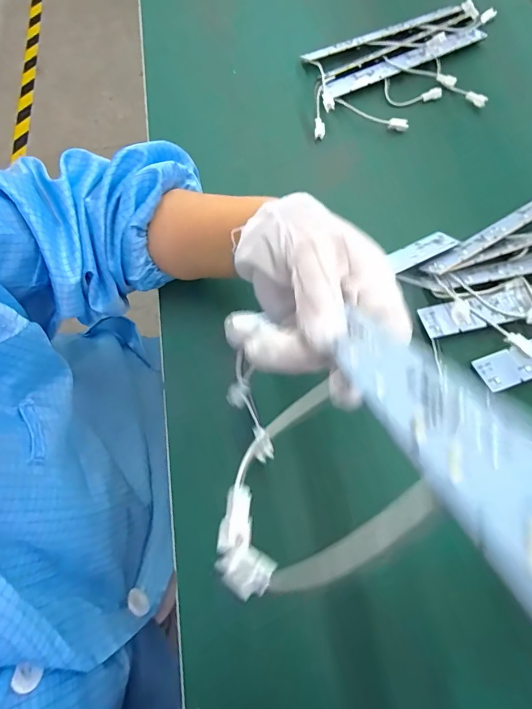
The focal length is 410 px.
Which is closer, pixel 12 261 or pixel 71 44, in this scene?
pixel 12 261

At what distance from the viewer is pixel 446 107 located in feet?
1.23

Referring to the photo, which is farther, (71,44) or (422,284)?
(71,44)

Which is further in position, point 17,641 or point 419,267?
point 419,267

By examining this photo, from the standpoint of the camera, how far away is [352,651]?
12.03 inches

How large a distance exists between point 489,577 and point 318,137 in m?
0.36

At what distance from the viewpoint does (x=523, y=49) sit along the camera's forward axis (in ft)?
1.23

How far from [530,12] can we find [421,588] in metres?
0.57

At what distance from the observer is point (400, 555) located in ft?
1.06

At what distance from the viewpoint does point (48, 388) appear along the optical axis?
27.2cm

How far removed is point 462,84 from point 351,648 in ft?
1.57

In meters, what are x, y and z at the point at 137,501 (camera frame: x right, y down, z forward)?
(-0.108, 0.108, 0.373)

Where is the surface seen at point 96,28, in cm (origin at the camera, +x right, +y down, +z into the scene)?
(-68.2, -131.7, 132.9)

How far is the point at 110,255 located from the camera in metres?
0.28

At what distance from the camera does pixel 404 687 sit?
0.29m

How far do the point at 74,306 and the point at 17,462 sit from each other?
4.32 inches

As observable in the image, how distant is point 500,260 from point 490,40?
279mm

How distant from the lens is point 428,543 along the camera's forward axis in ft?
1.06

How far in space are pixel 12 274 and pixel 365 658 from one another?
0.32 m

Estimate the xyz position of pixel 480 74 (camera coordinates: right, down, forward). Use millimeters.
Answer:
(223, -296, 373)

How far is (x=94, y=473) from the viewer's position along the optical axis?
0.32 metres

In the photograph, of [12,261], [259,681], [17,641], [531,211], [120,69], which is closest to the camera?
[17,641]

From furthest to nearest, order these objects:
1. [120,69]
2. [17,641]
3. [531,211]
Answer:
[120,69]
[531,211]
[17,641]
